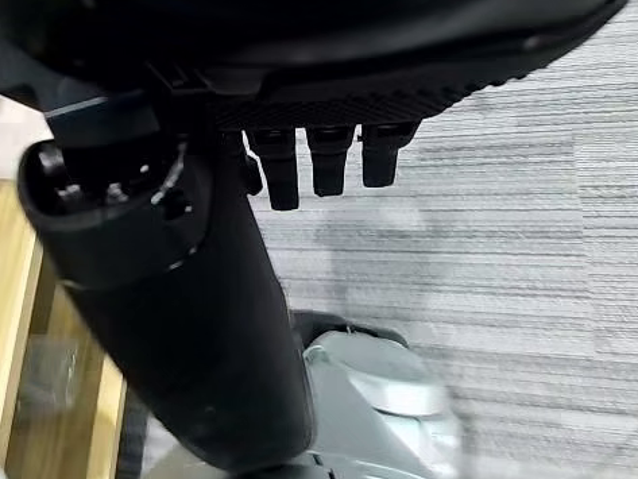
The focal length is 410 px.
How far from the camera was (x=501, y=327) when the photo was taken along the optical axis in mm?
553

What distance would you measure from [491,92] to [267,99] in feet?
2.187

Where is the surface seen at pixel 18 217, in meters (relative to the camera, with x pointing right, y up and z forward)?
(-0.312, 0.022, 0.397)

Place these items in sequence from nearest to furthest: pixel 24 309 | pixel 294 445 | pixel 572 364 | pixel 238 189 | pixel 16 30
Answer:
pixel 16 30 < pixel 238 189 < pixel 294 445 < pixel 24 309 < pixel 572 364

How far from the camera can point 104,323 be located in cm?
6.4

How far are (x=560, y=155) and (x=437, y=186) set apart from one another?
0.547 ft

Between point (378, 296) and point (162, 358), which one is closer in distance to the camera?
point (162, 358)

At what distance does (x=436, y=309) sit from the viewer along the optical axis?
56.8 centimetres

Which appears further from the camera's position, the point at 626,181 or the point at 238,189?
the point at 626,181

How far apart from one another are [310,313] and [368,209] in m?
0.175

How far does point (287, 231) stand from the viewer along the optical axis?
2.061 feet

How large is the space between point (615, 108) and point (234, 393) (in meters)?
0.706

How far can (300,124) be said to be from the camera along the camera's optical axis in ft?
0.252

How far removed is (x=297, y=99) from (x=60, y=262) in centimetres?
4.3

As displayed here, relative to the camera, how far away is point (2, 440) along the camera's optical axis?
0.347 metres

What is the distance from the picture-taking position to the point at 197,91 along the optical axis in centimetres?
5.7

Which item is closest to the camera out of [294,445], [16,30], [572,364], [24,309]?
[16,30]

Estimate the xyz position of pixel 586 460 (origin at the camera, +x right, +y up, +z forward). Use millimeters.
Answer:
(305, -253, 515)

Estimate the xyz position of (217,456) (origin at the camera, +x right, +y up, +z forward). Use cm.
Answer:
(-2.2, -4.7, 9.0)

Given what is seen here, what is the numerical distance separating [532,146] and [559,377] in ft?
1.013

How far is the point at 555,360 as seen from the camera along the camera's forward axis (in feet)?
1.767

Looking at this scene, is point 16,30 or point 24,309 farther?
point 24,309

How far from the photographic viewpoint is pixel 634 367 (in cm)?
52.8
